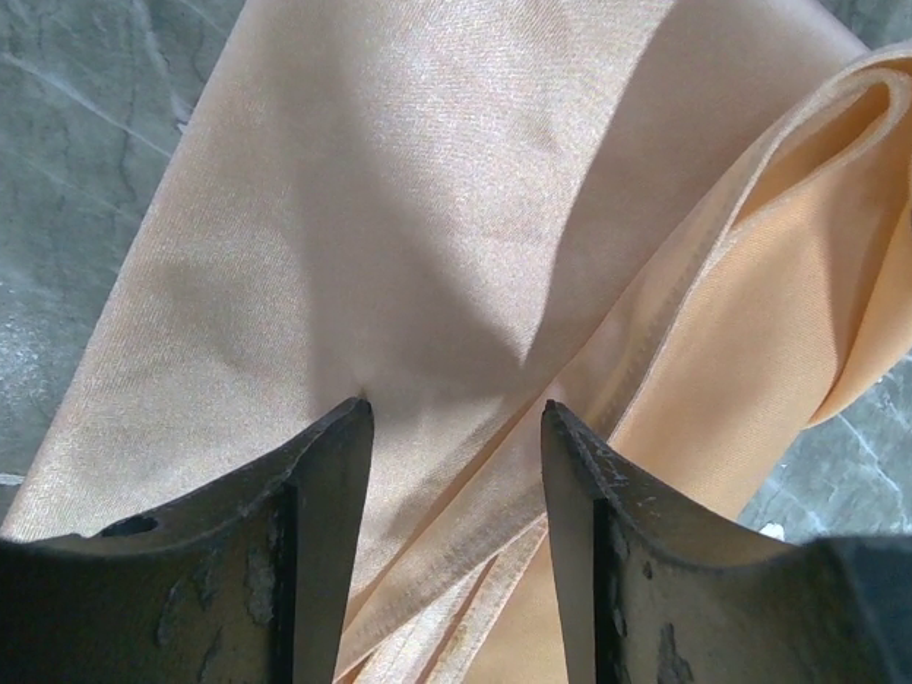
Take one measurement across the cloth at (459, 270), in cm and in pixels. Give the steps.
Physical size ≈ 16.3 cm
Opposite edges: (181, 143), (801, 427)
Size in the image = √((801 − 181)² + (427 − 143)²) = 682 px
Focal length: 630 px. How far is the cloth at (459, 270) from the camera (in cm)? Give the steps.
Depth = focal length × physical size ÷ size in the image = 630 × 16.3 ÷ 682 = 15.1 cm
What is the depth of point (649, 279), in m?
0.15
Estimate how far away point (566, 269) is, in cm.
14.8
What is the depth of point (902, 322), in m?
0.15
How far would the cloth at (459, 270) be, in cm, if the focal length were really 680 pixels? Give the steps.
Depth = focal length × physical size ÷ size in the image = 680 × 16.3 ÷ 682 = 16.3 cm
